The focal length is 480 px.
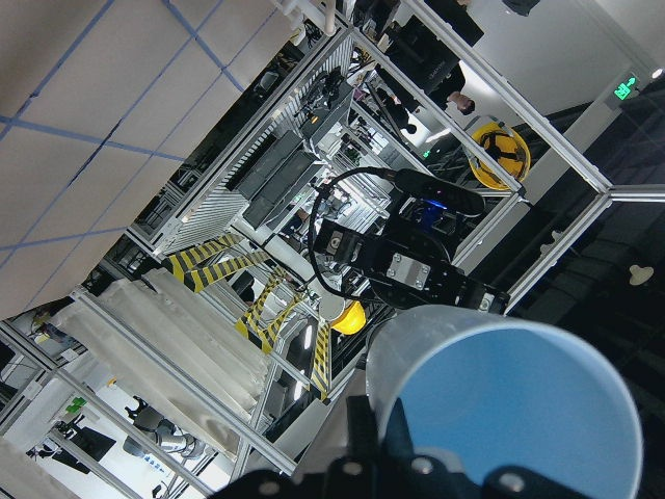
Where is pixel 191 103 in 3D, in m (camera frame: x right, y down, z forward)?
(-0.306, -0.315, 1.027)

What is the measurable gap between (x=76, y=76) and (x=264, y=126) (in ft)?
3.90

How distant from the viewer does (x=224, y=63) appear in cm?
101.6

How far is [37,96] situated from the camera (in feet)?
1.92

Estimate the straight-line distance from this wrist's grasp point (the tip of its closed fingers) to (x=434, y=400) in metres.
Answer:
0.06

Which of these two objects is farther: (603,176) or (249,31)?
(603,176)

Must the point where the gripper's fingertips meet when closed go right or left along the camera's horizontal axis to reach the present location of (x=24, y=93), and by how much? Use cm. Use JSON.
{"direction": "left", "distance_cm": 37.7}

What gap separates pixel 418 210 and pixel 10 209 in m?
0.64

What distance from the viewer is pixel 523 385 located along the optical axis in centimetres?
18.1

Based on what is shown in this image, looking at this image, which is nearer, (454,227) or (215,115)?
(454,227)

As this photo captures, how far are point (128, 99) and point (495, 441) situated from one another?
784mm

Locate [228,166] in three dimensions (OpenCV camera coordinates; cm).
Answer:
(-40.4, -31.9, 181.8)

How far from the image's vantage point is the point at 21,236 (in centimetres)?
82.6

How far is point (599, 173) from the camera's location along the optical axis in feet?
4.73

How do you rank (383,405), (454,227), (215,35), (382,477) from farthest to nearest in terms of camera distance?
1. (215,35)
2. (454,227)
3. (383,405)
4. (382,477)

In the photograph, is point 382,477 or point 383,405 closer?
point 382,477

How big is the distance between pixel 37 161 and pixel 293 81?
1.18 metres

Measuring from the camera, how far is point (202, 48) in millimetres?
867

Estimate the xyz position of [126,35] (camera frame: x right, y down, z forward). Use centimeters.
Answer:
(-28.1, -29.0, 64.6)

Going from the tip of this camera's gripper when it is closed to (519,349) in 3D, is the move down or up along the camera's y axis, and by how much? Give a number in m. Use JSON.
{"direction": "up", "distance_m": 0.021}

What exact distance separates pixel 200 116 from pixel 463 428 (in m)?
1.08

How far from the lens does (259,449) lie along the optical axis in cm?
149.0

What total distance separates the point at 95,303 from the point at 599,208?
4.953ft

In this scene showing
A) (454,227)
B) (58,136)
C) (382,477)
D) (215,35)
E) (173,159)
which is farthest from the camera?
(173,159)

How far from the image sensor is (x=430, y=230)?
1.344 ft

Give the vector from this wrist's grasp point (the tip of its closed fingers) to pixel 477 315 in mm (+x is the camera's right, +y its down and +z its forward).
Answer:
(33, -37, -7)

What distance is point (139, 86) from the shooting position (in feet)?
2.56
